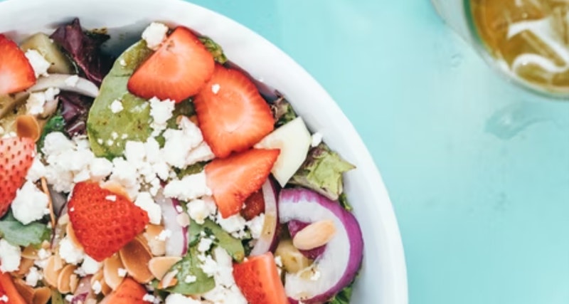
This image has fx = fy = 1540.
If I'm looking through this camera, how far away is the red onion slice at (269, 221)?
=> Its depth is about 61.5 centimetres.
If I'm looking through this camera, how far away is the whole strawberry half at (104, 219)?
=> Its depth is about 59.5 centimetres.
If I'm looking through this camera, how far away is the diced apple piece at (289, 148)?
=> Its depth is about 60.9 centimetres.
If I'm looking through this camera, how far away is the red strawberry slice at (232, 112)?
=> Its depth is about 60.5 centimetres.
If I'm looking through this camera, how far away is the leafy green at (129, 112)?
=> Its depth is about 60.6 centimetres.
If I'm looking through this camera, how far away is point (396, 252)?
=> Its depth is about 61.0 centimetres.
